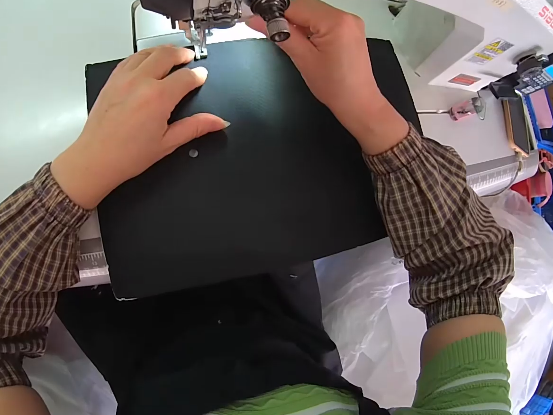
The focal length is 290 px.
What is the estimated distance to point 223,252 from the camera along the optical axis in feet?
0.85

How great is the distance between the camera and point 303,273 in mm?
458

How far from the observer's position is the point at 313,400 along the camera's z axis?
0.756 feet

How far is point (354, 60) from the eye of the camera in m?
0.19

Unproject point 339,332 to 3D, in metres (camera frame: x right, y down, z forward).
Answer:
(0.129, 0.239, 0.521)

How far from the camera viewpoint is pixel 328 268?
63.1 centimetres

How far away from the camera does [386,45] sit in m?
0.31

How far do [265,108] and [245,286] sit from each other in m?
0.26

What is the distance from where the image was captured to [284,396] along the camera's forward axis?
24.0 centimetres

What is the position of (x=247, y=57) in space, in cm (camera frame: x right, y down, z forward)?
(-2.5, -15.3, 27.0)

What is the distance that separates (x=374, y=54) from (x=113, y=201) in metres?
0.34

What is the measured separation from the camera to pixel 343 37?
17.8 centimetres

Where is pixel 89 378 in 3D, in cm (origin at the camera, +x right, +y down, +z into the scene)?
(-46.0, 45.9, 54.5)

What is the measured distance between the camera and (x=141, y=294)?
0.23 metres

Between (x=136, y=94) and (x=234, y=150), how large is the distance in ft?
0.35

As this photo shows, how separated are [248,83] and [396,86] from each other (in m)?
0.18
